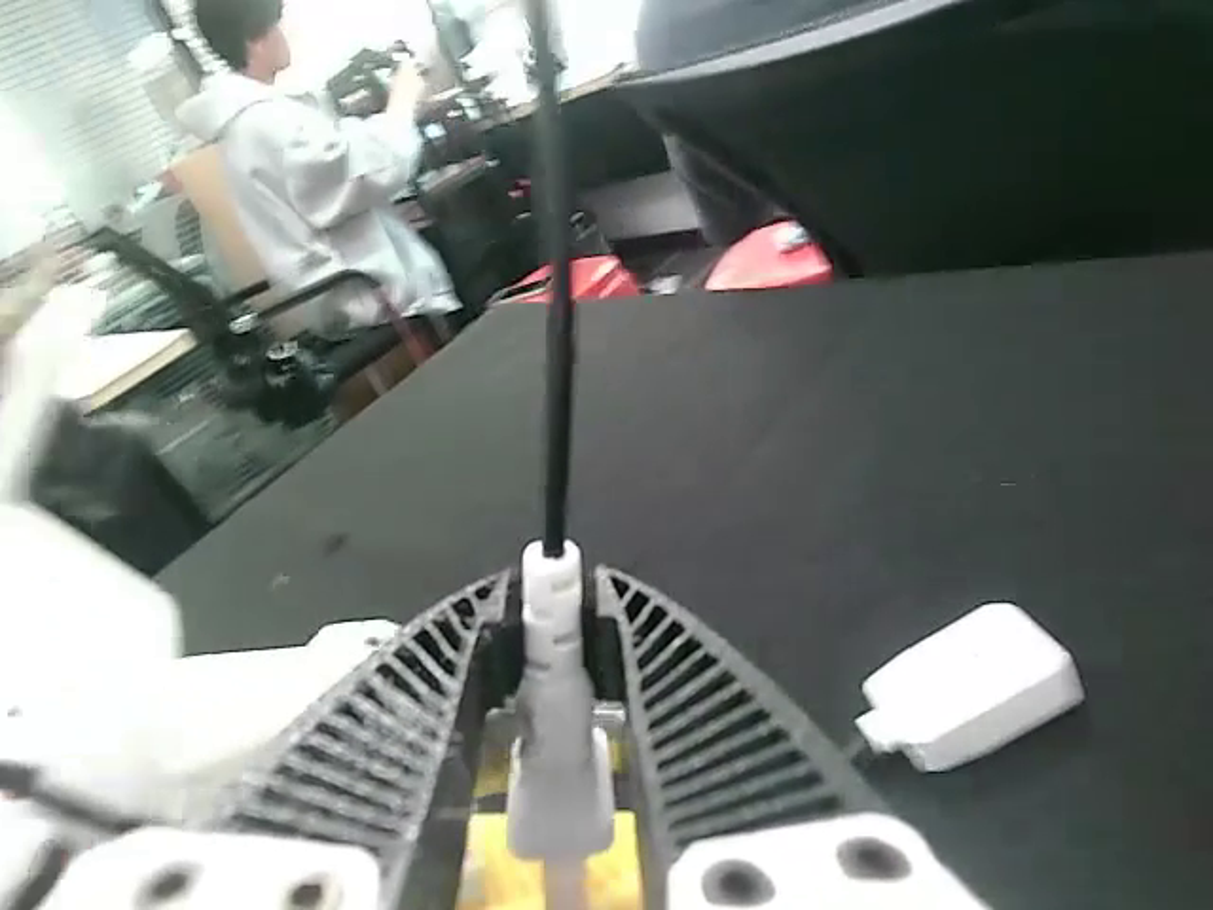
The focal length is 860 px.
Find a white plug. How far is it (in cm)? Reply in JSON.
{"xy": [992, 677], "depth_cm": 24.5}
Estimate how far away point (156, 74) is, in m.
2.73
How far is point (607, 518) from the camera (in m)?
0.42
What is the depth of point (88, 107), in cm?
269.5
